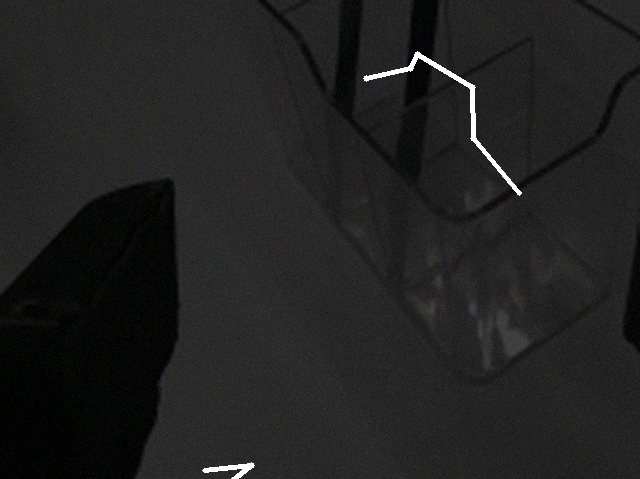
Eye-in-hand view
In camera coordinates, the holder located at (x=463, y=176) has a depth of 23.0 centimeters.
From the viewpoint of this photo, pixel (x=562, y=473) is 21.5 centimeters away.
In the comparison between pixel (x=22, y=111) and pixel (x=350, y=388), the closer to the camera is pixel (x=350, y=388).
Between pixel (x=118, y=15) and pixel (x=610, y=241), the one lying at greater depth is pixel (x=118, y=15).
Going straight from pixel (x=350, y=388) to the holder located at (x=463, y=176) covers 7.7 centimeters.
